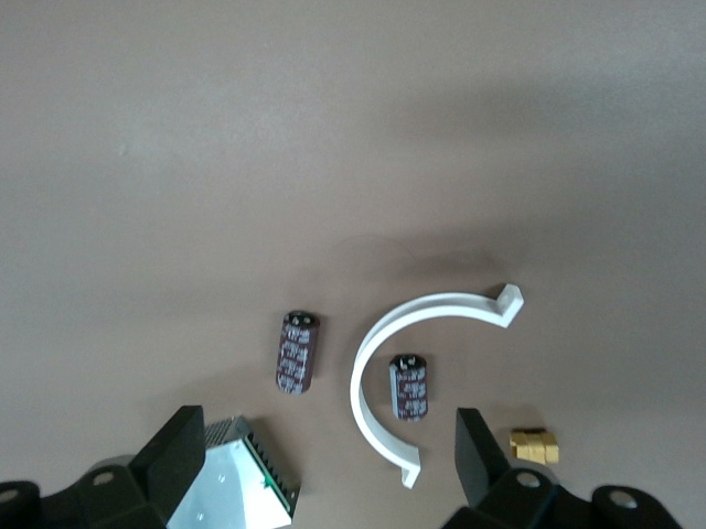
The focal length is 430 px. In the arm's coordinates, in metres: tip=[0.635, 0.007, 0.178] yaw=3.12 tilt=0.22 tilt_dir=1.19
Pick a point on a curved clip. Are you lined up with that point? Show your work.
Curved clip: pixel (373, 338)
Going straight down, the gripper lands at: (361, 280)
Offset right in the image ≈ 0.010 m
Offset up in the image ≈ -0.040 m
Image right, in the arm's axes = (cos(yaw), sin(yaw)) = (cos(3.12), sin(3.12)) = (-1.000, 0.022)
Image up, in the arm's axes = (-sin(yaw), cos(yaw)) = (-0.022, -1.000)
Move = offset right × image right + offset up × image up = 0.010 × (-1.000, 0.022) + (-0.040) × (-0.022, -1.000) = (-0.009, 0.040) m
Goal = tip + move = (0.635, 0.007) + (-0.009, 0.040) = (0.626, 0.047) m
Length of the move = √((-0.009)² + 0.040²) = 0.041 m
Lined up (within 0.02 m)? 0.041 ≥ 0.02, so no
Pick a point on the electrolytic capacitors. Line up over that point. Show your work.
Electrolytic capacitors: pixel (299, 351)
Going straight down, the gripper lands at: (361, 280)
Offset right in the image ≈ -0.047 m
Offset up in the image ≈ -0.049 m
Image right, in the arm's axes = (cos(yaw), sin(yaw)) = (cos(3.12), sin(3.12)) = (-1.000, 0.022)
Image up, in the arm's axes = (-sin(yaw), cos(yaw)) = (-0.022, -1.000)
Move = offset right × image right + offset up × image up = -0.047 × (-1.000, 0.022) + (-0.049) × (-0.022, -1.000) = (0.048, 0.048) m
Goal = tip + move = (0.635, 0.007) + (0.048, 0.048) = (0.683, 0.055) m
Length of the move = √(0.048² + 0.048²) = 0.068 m
Lined up before moving (within 0.02 m)? 0.068 ≥ 0.02, so no
